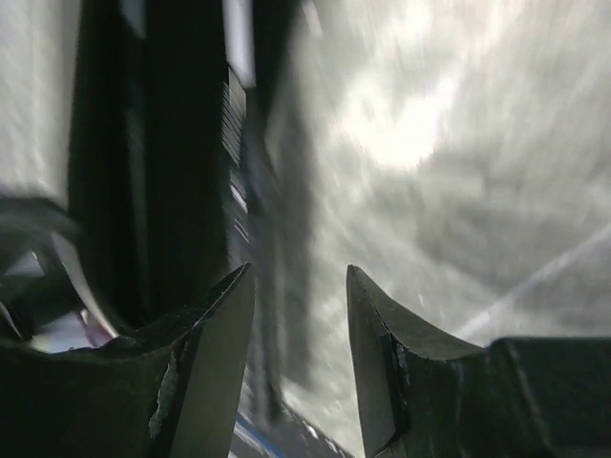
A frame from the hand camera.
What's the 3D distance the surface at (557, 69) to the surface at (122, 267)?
~23.3 cm

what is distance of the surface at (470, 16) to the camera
~12.6 cm

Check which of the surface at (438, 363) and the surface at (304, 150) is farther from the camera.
the surface at (304, 150)

